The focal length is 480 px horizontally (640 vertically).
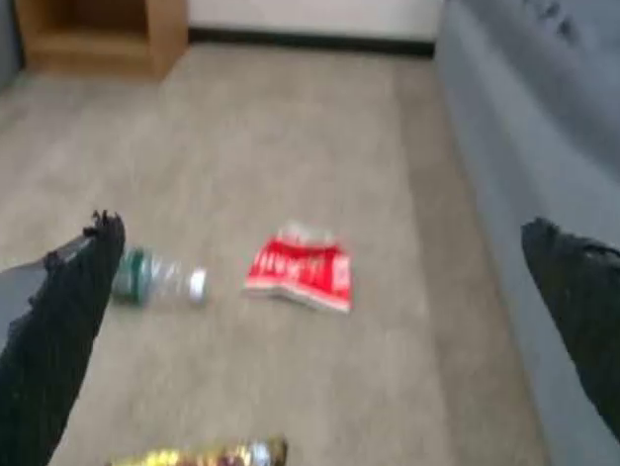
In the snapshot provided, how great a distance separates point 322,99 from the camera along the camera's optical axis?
4.375 feet

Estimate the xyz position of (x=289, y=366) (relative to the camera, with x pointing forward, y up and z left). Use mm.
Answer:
(660, -137, 29)

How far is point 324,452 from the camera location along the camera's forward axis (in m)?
0.572

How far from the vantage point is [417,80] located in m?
1.455

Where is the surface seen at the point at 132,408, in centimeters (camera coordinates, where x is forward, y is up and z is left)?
(59.5, -16.6, 22.4)

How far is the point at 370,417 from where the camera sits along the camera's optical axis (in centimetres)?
61.2

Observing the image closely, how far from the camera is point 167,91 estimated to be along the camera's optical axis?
133.2 cm

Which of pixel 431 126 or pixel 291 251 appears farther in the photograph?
pixel 431 126

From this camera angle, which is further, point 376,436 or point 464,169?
point 464,169

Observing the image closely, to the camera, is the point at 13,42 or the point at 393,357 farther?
the point at 13,42

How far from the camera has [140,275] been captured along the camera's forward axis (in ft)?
2.298

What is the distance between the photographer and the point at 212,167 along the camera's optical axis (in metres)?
1.038

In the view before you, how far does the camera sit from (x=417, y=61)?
5.190 ft

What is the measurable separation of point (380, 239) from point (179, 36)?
0.963 m

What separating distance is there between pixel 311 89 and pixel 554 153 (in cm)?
89.7

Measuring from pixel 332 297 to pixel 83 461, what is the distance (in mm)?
379

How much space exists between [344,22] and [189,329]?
1121 millimetres

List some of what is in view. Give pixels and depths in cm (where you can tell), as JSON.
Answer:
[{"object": "clear bottle", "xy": [159, 280]}, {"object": "red-and-white packet", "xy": [302, 272], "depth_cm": 76.3}]
